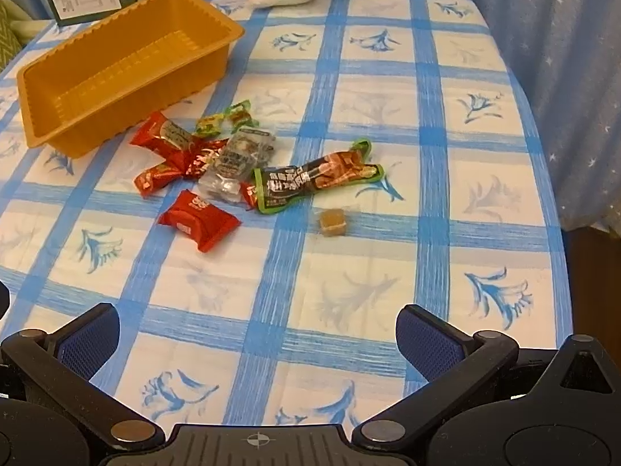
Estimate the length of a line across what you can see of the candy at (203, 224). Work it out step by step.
Physical size ≈ 5.3 cm
Opposite edges: (173, 203), (223, 238)
Size in the image = √((223 - 173)² + (238 - 203)²) = 61 px
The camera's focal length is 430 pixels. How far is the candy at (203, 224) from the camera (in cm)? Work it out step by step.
Distance from the camera = focal length × physical size / size in the image = 430 × 5.3 / 61 = 37.4 cm
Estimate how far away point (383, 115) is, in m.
0.428
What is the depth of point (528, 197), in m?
0.330
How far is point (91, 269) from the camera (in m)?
0.373
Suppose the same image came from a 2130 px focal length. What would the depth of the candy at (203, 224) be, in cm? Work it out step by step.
Distance from the camera = focal length × physical size / size in the image = 2130 × 5.3 / 61 = 185.1 cm
